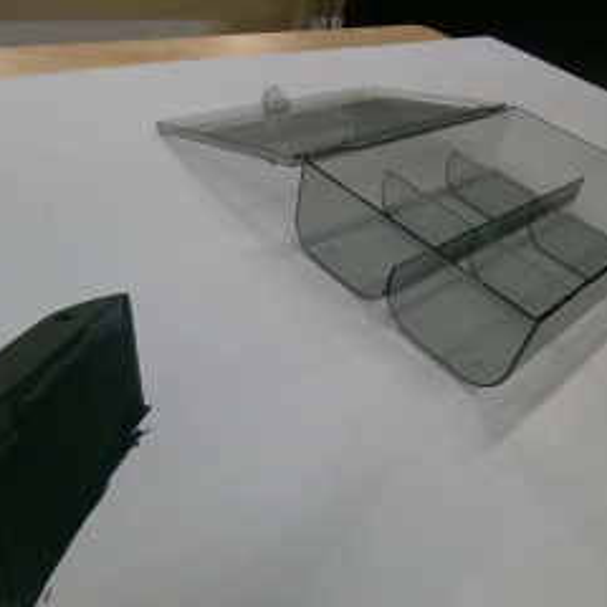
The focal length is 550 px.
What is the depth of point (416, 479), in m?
0.183
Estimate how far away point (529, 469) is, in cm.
19.6
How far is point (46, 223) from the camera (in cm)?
24.1
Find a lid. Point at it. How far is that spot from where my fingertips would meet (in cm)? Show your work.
Where the fingertips would meet: at (400, 313), depth ~ 11.2 cm
Lid: at (282, 132), depth ~ 34.2 cm
Forward = object depth - fingertip depth = 34.2 - 11.2 = 23.0 cm
Right of the fingertips ~ -5.3 cm
Down from the fingertips ~ -10.8 cm
Straight-line distance = sqrt(forward**2 + right**2 + down**2) = sqrt(23.0**2 + (-5.3)**2 + (-10.8)**2) = 26.0 cm
